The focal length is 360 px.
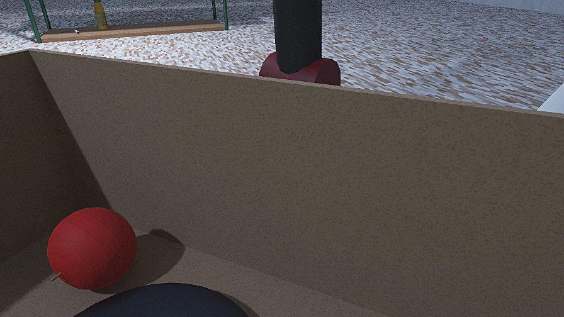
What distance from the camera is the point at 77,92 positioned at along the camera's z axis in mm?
392

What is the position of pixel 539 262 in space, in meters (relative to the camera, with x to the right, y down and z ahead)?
(0.187, 0.075, 0.263)

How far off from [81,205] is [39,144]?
0.344ft

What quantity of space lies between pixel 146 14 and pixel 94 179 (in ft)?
7.193

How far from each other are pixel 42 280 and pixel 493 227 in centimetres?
43.9

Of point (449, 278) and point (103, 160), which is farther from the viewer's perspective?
point (103, 160)

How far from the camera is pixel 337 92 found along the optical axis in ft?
0.883

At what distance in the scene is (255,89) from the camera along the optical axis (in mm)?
298

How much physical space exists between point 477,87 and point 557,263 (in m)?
0.831

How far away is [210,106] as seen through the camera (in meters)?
0.325

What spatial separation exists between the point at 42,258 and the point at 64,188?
3.56 inches

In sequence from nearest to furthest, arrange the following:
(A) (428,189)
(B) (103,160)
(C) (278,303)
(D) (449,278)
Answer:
(A) (428,189), (D) (449,278), (C) (278,303), (B) (103,160)

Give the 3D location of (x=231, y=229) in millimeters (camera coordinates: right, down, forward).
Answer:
(-54, 76, 388)

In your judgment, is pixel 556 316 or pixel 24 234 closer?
pixel 556 316

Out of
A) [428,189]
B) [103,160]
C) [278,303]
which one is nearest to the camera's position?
[428,189]

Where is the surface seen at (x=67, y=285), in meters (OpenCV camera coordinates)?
(-0.228, 0.135, 0.385)

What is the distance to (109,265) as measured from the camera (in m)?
0.347

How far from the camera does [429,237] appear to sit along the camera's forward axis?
0.956 feet

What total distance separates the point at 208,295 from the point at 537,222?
0.283 meters

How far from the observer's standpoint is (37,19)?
2163mm

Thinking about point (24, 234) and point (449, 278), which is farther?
point (24, 234)

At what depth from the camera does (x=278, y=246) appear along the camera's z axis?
36.9 cm

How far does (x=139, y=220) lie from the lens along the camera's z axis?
0.452 m
